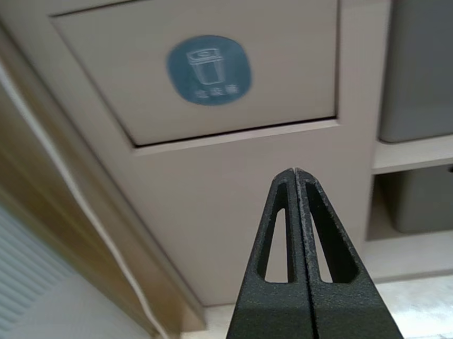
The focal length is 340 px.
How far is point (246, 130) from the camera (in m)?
0.490
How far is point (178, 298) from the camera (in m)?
0.763
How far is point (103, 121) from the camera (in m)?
0.440
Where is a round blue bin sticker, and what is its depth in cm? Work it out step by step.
Location: (209, 66)
Edge pixels: (171, 80), (248, 61)
Size in the image = √((248 − 171)² + (80 − 61)²) = 79 px
Real size ≈ 9.6 cm
Depth = focal length × real size ÷ size in the image = 340 × 9.6 ÷ 79 = 41.3 cm
